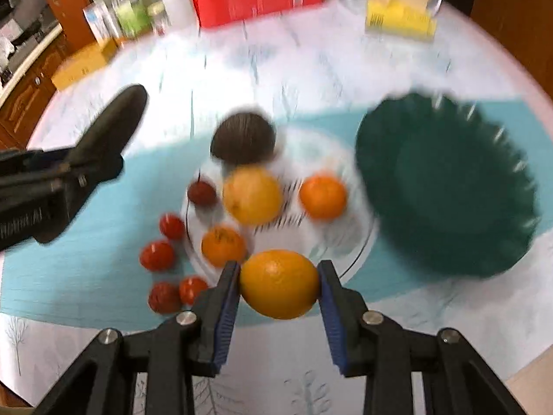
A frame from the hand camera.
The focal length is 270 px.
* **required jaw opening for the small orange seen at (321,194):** 4.2 cm
